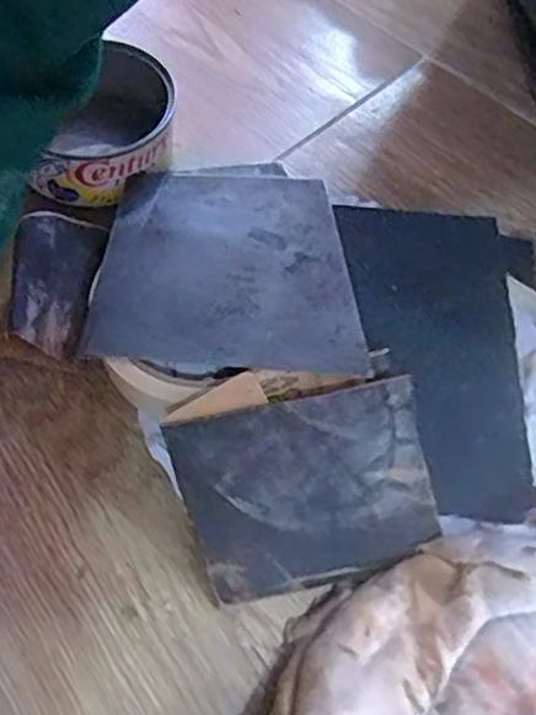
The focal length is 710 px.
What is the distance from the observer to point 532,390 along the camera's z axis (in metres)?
0.324

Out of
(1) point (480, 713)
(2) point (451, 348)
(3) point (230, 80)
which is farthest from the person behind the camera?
(3) point (230, 80)

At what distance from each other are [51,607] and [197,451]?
0.261 feet

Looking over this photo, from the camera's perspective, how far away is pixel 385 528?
28.5 centimetres

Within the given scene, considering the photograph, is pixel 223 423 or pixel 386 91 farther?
pixel 386 91

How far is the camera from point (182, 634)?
0.273 m

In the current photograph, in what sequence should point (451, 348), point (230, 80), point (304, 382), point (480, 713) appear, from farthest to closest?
point (230, 80) > point (451, 348) > point (304, 382) > point (480, 713)

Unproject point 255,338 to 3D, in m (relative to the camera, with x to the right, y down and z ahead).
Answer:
(-0.006, -0.009, 0.288)

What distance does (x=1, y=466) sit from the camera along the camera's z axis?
28.4cm

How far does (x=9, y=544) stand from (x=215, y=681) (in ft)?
0.288

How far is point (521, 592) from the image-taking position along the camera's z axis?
10.21 inches

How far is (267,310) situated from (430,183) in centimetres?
14.7

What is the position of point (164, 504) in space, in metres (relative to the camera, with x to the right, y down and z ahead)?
(-0.043, 0.055, 0.290)

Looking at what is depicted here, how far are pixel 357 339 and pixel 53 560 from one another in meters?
0.143

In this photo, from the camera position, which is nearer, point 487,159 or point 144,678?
point 144,678

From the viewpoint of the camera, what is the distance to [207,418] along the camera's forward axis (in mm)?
259

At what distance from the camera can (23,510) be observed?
279mm

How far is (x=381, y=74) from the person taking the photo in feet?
1.374

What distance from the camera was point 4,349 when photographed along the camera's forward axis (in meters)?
0.302

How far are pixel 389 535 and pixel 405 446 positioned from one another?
3.2 centimetres

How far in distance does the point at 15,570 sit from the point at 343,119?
285 mm

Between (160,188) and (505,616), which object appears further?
(160,188)

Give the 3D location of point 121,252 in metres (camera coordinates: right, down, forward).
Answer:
(-0.065, -0.047, 0.305)
